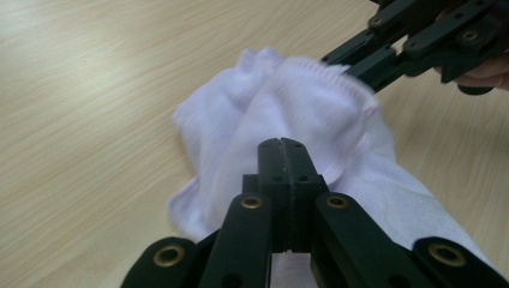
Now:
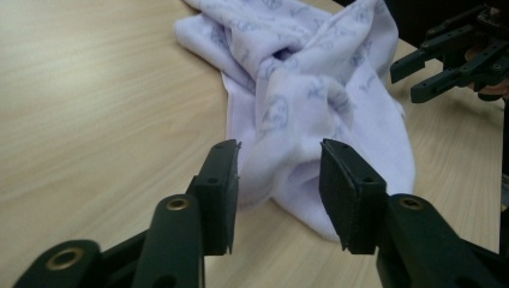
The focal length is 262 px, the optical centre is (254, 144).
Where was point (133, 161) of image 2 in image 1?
[144, 227]
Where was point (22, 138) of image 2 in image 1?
[36, 215]
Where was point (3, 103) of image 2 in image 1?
[16, 177]
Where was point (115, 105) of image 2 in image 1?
[123, 162]
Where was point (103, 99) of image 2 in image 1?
[111, 156]
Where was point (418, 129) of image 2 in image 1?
[450, 142]
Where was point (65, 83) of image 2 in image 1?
[73, 144]
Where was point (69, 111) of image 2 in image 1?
[78, 176]
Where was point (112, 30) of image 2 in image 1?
[114, 72]
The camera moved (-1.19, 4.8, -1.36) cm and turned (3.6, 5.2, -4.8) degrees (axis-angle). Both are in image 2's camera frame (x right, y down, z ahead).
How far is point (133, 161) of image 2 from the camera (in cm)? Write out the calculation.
Match in image 1: (144, 227)
Lens distortion: small
Corrected for the turn = (144, 227) rotated by (-3.6, -5.2, 4.8) degrees = (104, 239)
Shift in y = 239 - 161 = 78 px
Pixels from centre = 239 - 144 = 95 px
Depth = (focal length · move down - pixels from centre · move ahead) / shift = (262 · 4.8 - 95 · (-1.36)) / 78 = (1257.6 - (-129.2)) / 78 = 1386.8 / 78 = 17.8 cm
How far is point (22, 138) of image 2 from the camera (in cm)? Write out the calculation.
Match in image 1: (36, 215)
Lens distortion: small
Corrected for the turn = (36, 215) rotated by (-3.6, -5.2, 4.8) degrees = (-19, 218)
Shift in y = 218 - 138 = 80 px
Pixels from centre = 218 - 144 = 74 px
Depth = (focal length · move down - pixels from centre · move ahead) / shift = (262 · 4.8 - 74 · (-1.36)) / 80 = (1257.6 - (-100.64)) / 80 = 1358.24 / 80 = 17.0 cm
